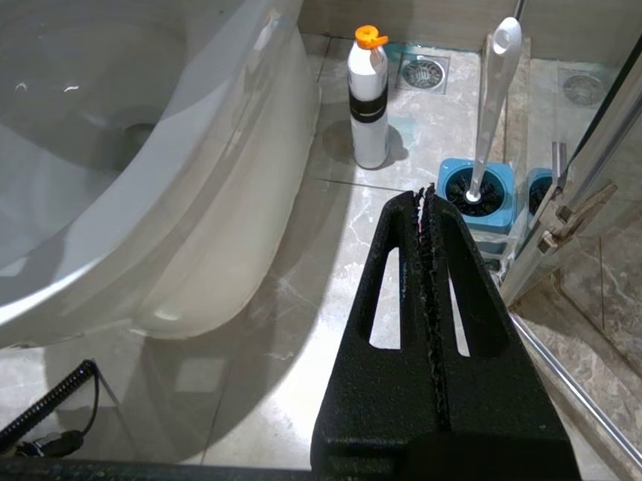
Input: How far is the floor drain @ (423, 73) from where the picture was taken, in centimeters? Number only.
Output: 89.2
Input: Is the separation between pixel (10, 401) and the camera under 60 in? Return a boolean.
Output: True
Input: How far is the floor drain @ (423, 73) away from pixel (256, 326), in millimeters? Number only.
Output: 557
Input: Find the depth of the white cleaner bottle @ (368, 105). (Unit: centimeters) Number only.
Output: 67.2
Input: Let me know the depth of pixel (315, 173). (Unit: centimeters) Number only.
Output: 81.3
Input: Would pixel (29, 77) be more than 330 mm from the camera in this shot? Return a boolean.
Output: True
